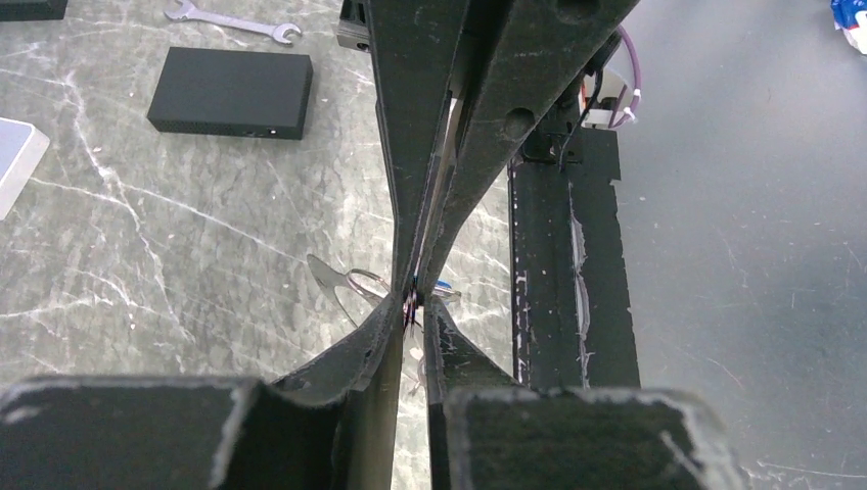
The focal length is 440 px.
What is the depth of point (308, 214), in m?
0.461
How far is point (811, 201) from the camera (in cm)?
50.0
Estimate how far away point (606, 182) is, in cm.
49.1
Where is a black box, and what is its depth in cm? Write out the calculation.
Position in the image: (230, 92)
Edges: (157, 88), (308, 97)
Size in the image = √((308 - 157)² + (97 - 88)²) = 151 px
Physical size ≈ 16.3 cm
Depth = focal length × physical size / size in the image = 440 × 16.3 / 151 = 47.5 cm
